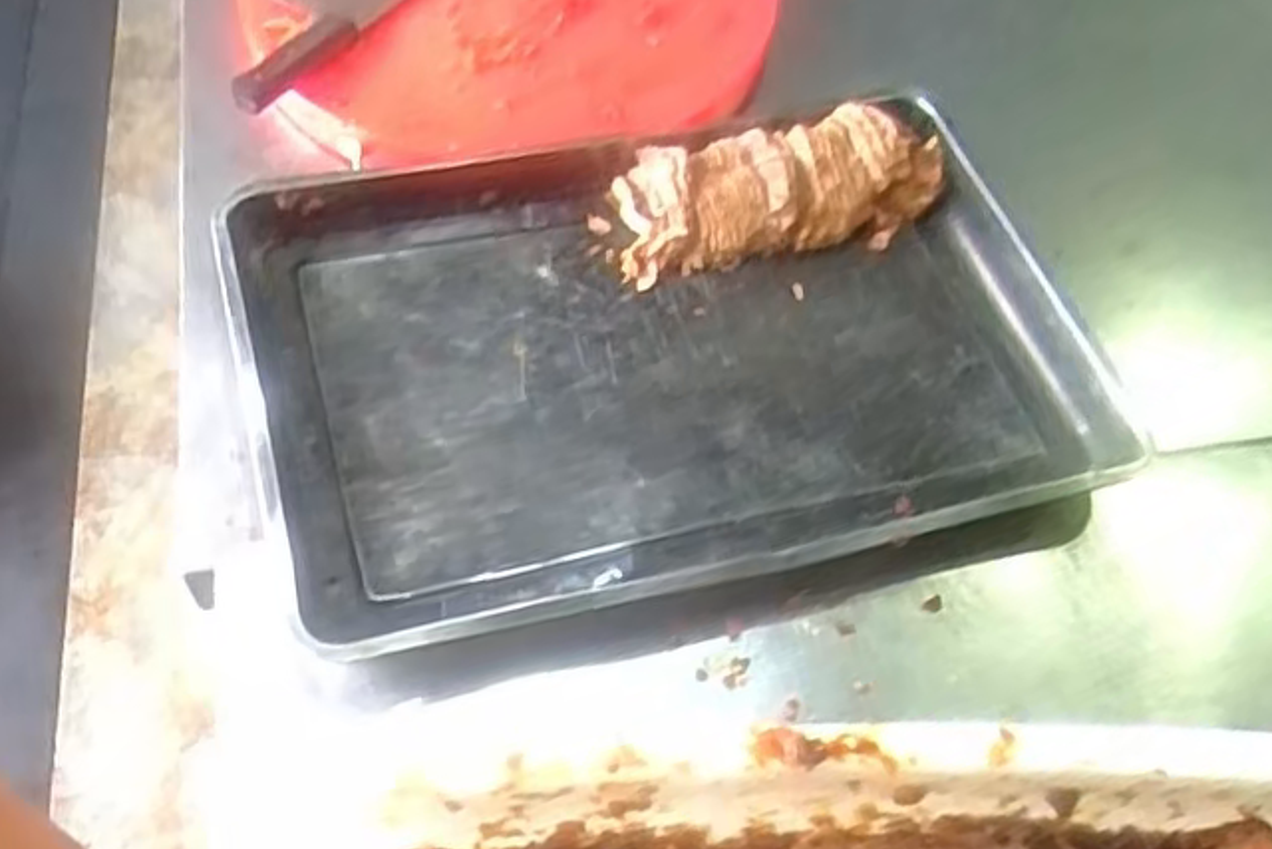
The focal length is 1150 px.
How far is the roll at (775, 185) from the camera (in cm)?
88.2
